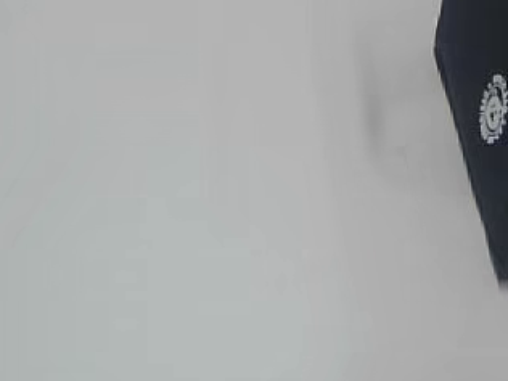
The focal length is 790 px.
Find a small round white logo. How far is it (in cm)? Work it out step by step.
Position in the image: (497, 94)
Edge pixels: (488, 143), (500, 74)
Size in the image = √((500 − 488)² + (143 − 74)²) = 70 px
Physical size ≈ 3.0 cm
Depth = focal length × physical size ÷ size in the image = 790 × 3.0 ÷ 70 = 33.9 cm
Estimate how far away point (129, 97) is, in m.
0.470
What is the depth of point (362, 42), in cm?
48.8
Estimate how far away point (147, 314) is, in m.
0.368
